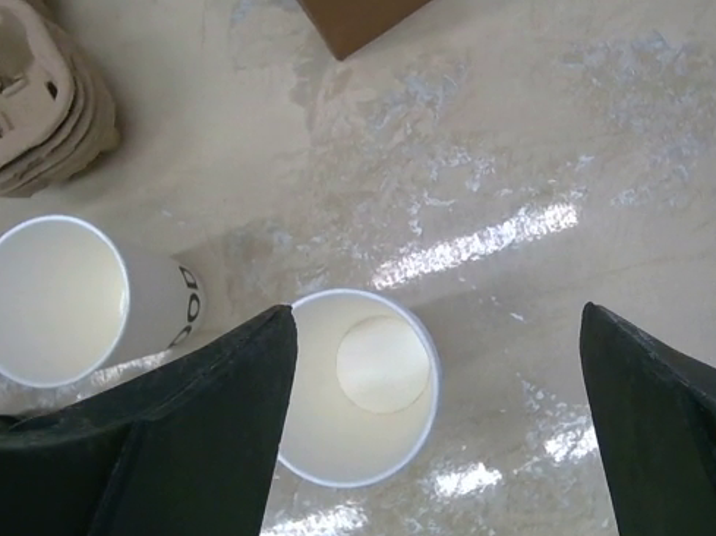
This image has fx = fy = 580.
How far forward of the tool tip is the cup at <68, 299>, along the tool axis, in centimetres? I'd say 11.5 centimeters.
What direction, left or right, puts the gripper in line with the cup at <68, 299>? Left, no doubt.
